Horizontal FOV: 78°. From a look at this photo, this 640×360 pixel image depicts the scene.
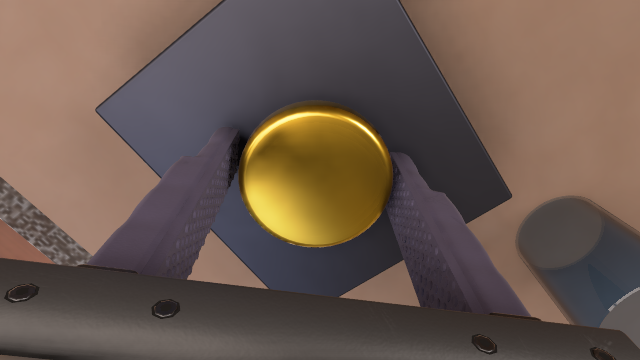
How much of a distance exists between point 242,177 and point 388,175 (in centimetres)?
6.4

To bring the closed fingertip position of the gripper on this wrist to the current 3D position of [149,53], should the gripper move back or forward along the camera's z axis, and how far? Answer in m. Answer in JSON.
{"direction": "forward", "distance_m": 0.035}

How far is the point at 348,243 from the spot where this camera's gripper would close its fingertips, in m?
0.06

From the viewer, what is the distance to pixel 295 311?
0.07 metres

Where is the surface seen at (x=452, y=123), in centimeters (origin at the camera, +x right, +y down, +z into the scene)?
(6.7, -2.9, 20.1)

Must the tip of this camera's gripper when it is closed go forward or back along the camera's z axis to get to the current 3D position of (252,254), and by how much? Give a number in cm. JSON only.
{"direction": "forward", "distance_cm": 2.3}

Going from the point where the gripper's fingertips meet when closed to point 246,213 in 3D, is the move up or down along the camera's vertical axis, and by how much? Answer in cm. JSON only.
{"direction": "down", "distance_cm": 2.8}

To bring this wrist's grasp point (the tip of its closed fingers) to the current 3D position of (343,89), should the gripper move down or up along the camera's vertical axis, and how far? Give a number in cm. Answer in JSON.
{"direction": "up", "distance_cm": 3.4}

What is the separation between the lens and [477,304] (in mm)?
102

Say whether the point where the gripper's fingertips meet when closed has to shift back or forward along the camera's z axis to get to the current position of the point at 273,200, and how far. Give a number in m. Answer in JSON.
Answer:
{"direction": "back", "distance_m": 0.030}

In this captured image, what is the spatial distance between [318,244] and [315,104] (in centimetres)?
6.7

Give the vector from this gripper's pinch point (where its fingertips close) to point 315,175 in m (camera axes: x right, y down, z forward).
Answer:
(0.002, 0.008, -0.035)

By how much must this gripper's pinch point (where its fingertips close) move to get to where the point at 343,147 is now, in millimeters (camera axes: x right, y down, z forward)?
(14, -4, -40)

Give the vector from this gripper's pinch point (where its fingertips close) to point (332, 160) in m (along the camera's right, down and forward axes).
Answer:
(0.009, 0.001, -0.038)

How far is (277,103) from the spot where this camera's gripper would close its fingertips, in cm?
3.5

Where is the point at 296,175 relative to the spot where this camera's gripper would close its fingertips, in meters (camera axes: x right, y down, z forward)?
(-0.006, 0.008, -0.035)

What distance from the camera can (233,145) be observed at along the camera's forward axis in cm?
18.5

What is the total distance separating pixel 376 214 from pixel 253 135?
6.6cm

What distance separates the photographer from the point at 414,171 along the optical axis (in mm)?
184

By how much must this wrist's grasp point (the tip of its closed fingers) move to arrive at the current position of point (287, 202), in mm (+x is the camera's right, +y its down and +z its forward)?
(-11, 20, -30)
